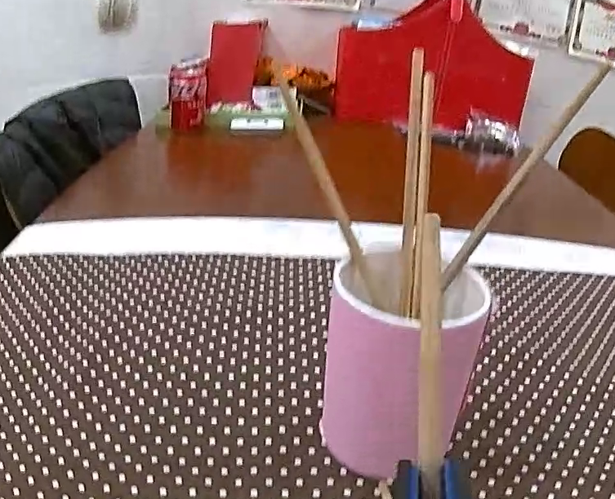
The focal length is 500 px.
| pixel (316,19) vs pixel (445,388) depth delta | 893 millimetres |
| direct distance pixel (316,19)–pixel (445,388) | 1092 millimetres |
| estimated depth of pixel (528,379) | 333 millimetres |
